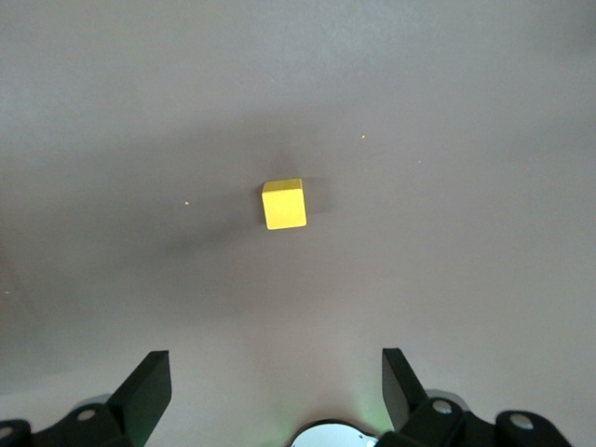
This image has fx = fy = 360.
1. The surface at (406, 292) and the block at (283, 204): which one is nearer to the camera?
block at (283, 204)
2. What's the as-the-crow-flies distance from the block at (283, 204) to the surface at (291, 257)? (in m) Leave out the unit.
0.110
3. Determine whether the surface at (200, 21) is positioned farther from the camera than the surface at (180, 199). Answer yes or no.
no
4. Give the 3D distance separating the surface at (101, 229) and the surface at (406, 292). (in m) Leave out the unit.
0.451
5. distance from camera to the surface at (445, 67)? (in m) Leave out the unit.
0.423
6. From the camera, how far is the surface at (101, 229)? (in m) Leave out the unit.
0.501
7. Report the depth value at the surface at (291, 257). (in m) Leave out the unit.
0.521
